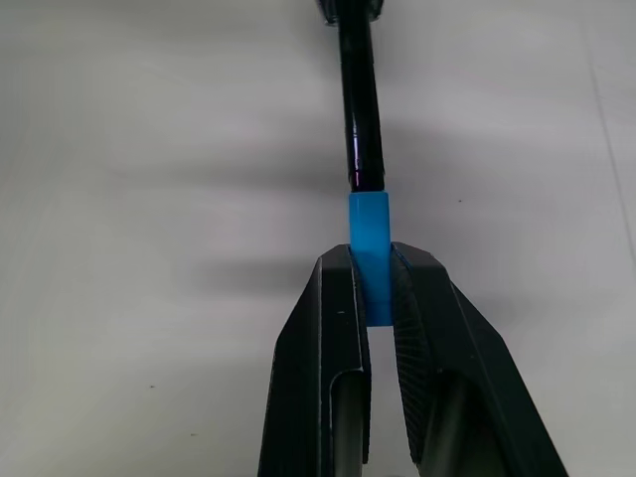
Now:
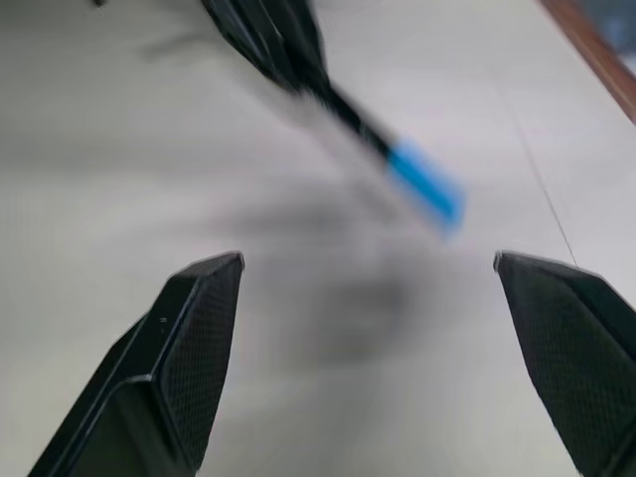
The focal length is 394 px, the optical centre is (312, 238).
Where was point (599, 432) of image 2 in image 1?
on the gripper
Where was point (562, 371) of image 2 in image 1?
on the gripper
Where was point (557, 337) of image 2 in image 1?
on the gripper
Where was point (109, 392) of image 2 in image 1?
on the gripper
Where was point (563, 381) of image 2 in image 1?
on the gripper
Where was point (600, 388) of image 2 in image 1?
on the gripper
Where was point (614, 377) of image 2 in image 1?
on the gripper
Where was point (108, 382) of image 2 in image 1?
on the gripper
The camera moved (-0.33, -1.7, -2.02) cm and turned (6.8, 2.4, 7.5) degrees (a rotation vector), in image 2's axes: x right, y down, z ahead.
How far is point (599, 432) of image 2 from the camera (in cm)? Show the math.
In image 1: it moves with the camera, so can't triangulate
Depth ≈ 6.5 cm
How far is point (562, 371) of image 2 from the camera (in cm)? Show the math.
In image 1: it moves with the camera, so can't triangulate
Depth ≈ 7.4 cm
